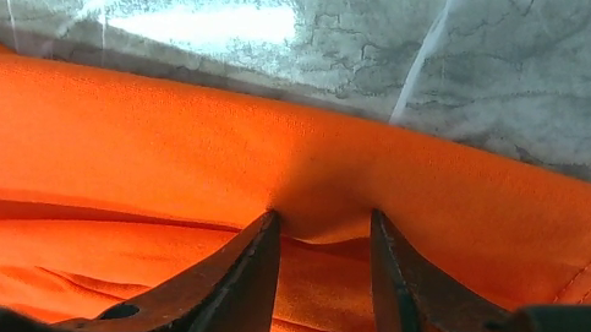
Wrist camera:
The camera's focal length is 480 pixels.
Input: What is the Euclidean distance from the gripper fingertips to the orange cloth at (89, 181)?
Output: 7.2 cm
